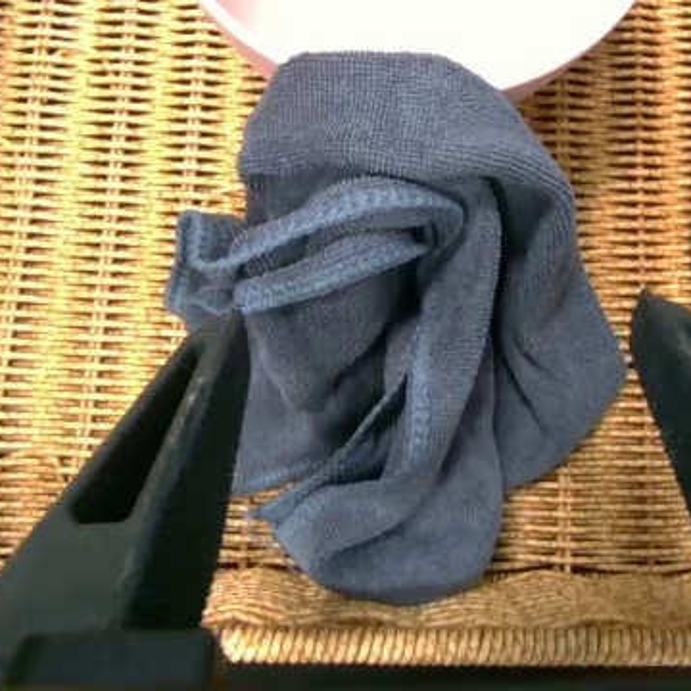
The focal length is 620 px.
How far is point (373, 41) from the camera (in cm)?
22.6
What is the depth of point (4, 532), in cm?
21.2
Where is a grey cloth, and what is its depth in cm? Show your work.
Location: (398, 269)
Edge pixels: (300, 56), (484, 567)
Size in the image = √((484 - 300)² + (567 - 56)²) = 543 px
Real size ≈ 14.5 cm
Distance from the camera = focal length × real size / size in the image = 620 × 14.5 / 543 = 16.6 cm
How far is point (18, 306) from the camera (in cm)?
22.1
